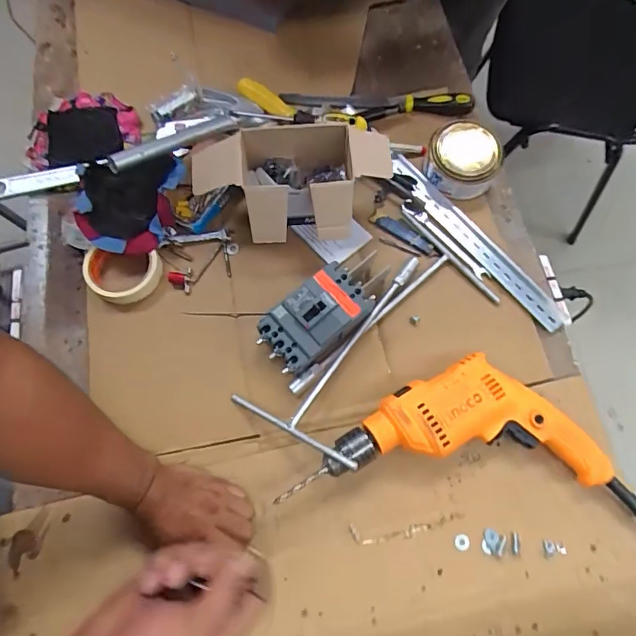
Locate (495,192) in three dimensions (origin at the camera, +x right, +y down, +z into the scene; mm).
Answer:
(262, -185, 704)

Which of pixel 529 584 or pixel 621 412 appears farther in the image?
pixel 621 412

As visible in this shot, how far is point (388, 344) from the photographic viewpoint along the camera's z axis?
0.62 meters

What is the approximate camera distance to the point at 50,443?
0.38 metres

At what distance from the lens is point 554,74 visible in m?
1.05

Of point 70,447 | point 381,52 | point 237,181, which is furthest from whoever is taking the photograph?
point 381,52

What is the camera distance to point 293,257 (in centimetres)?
65.7

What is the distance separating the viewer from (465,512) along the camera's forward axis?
545 millimetres

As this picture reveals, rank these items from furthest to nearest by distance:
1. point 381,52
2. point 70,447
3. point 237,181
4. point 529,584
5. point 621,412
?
point 621,412 > point 381,52 > point 237,181 > point 529,584 > point 70,447

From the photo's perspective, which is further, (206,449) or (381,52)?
(381,52)

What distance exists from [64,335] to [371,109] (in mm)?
555

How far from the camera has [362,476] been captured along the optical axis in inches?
21.80

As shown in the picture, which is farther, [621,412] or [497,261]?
[621,412]

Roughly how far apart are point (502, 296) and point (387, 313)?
6.15 inches

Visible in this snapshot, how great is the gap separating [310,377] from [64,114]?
0.60 meters

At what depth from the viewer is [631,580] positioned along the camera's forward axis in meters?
0.52

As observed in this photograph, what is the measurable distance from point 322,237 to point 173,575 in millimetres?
424

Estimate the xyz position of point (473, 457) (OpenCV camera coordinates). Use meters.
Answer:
(0.183, 0.165, 0.565)

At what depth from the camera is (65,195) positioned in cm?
69.7

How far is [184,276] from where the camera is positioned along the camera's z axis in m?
0.64

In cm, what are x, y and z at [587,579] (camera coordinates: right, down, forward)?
(29.4, 28.5, 52.2)

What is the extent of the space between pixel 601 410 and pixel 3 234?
168.7 cm

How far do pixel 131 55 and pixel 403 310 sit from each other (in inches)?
31.15
